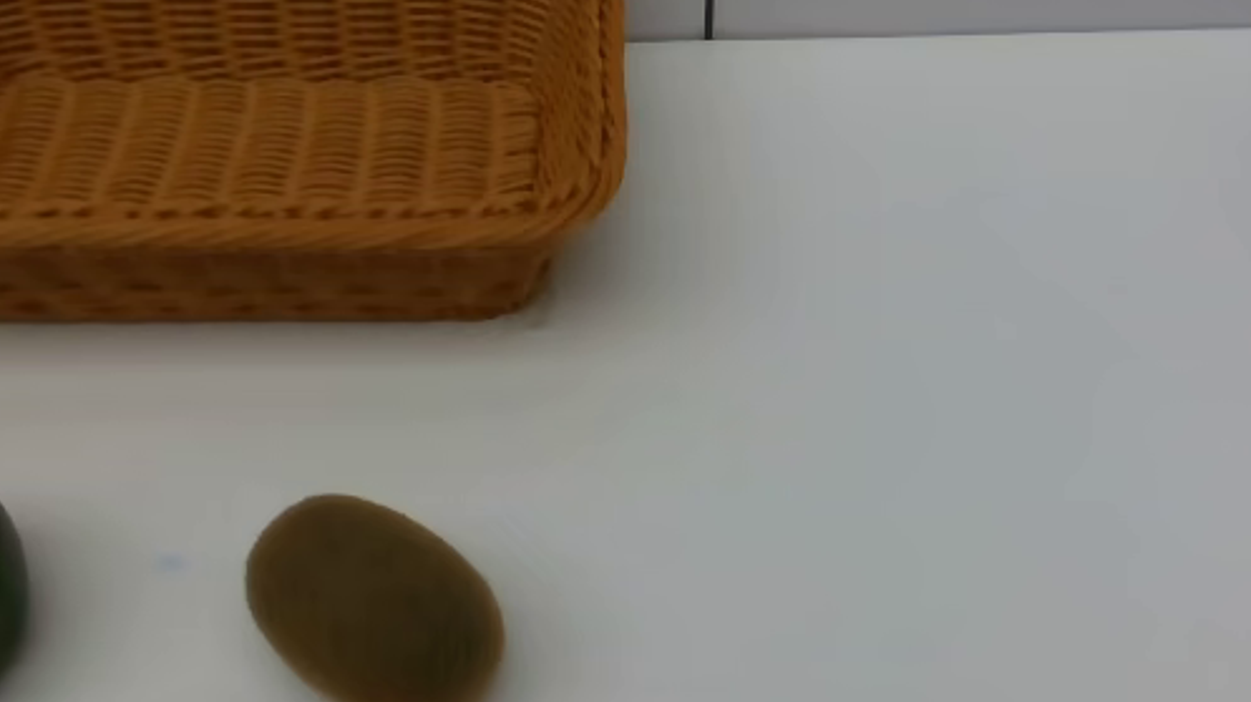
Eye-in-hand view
versus the orange-tan basket at 217,134, the kiwi in camera depth: closer
In image terms, the vertical direction the kiwi must move to reach the orange-tan basket at 217,134 is up.
the way the kiwi has to move sideways to be horizontally centred in the shot: right.
